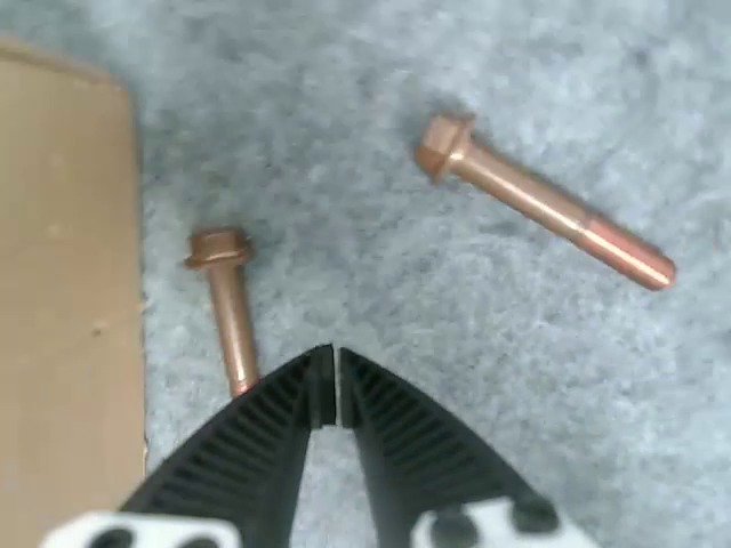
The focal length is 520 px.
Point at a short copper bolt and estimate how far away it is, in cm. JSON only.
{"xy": [227, 307], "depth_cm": 14.5}
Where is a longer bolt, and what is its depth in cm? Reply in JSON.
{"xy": [541, 201], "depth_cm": 12.1}
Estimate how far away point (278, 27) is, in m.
0.13
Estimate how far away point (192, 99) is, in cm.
14.2
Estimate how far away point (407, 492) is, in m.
0.08
